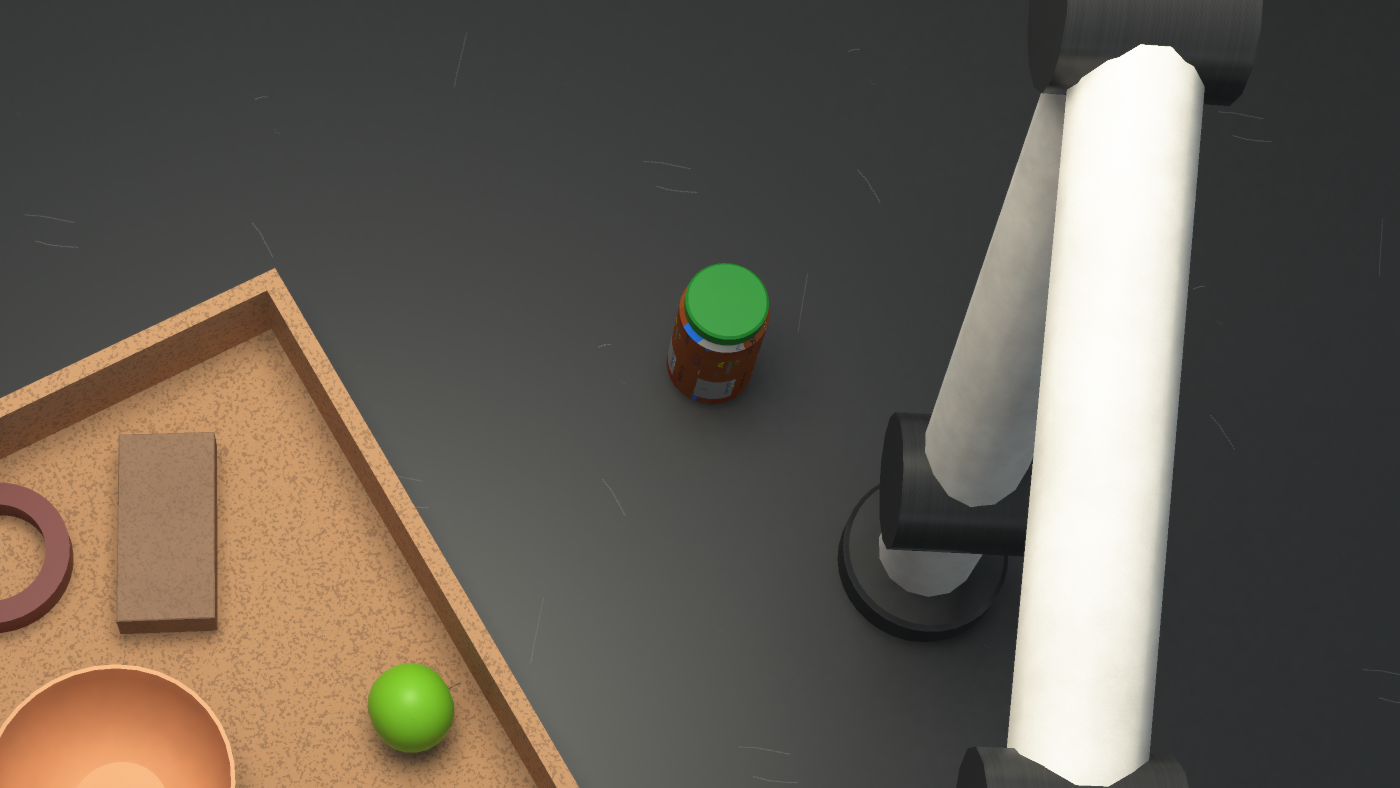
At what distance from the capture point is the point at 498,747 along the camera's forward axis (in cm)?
190.0

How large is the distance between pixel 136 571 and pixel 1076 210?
841 millimetres

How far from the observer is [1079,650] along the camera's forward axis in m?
1.322

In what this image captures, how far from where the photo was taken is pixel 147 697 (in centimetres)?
184.5

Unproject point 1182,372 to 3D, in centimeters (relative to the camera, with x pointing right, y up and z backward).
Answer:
(39.6, 1.8, -208.6)

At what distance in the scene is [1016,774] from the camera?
1.311 meters

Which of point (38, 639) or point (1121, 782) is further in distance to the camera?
point (38, 639)

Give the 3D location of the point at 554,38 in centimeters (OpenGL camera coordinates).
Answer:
(-12.3, 30.0, -214.4)

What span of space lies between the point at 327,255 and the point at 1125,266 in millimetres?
870

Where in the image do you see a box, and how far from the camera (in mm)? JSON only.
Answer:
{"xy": [167, 533], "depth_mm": 1904}

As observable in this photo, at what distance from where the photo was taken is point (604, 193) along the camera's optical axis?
209.3 cm

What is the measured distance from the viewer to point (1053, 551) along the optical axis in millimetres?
1340

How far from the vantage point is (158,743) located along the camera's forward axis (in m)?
1.862

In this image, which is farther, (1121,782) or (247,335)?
(247,335)

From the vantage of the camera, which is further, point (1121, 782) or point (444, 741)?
point (444, 741)

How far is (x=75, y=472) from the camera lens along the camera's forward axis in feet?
6.391

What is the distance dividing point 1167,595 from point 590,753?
18.71 inches

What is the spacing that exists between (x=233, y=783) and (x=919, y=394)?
0.632 meters
